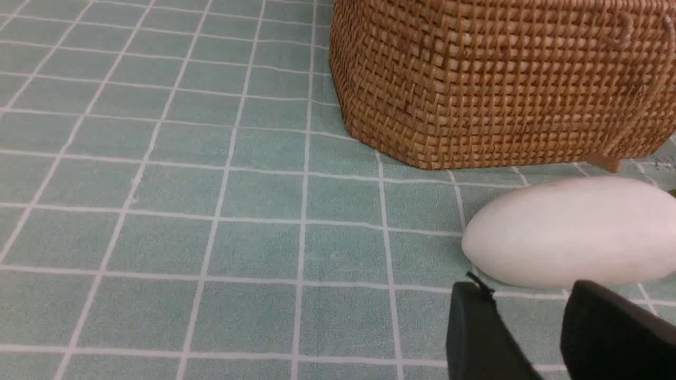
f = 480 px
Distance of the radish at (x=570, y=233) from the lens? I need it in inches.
Approximately 9 inches
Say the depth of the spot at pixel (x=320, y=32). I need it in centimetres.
Approximately 42 centimetres
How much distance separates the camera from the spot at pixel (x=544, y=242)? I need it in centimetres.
Approximately 23 centimetres
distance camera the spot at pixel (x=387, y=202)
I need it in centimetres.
Approximately 29 centimetres
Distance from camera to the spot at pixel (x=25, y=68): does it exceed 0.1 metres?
Yes
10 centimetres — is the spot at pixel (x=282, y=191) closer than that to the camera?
No
